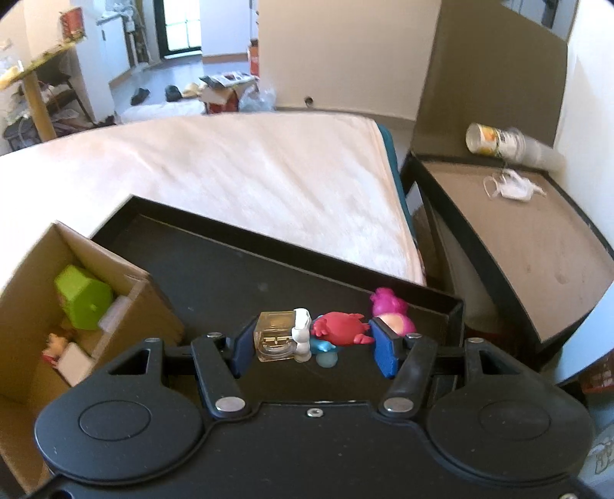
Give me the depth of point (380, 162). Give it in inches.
About 15.7 in from the camera.
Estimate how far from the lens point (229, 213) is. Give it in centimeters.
I'd say 34.0 cm.
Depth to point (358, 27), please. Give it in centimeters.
100.8 cm from the camera.
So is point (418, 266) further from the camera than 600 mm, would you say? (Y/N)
N
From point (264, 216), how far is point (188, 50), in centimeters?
Estimated: 322.2 cm.
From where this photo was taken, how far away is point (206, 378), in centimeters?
6.5 cm, roughly.
